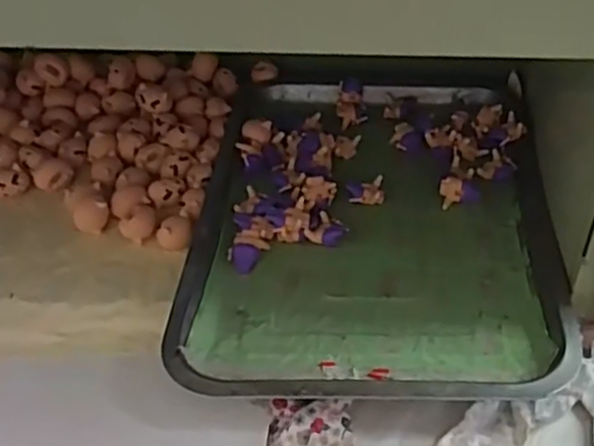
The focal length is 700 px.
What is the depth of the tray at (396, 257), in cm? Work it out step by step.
Edges: (160, 344), (582, 342)
True size ≈ 32.9 cm
Size in pixels = √((582 - 160)² + (344 - 342)²) = 422 px
Depth = focal length × true size / size in pixels = 700 × 32.9 / 422 = 54.6 cm
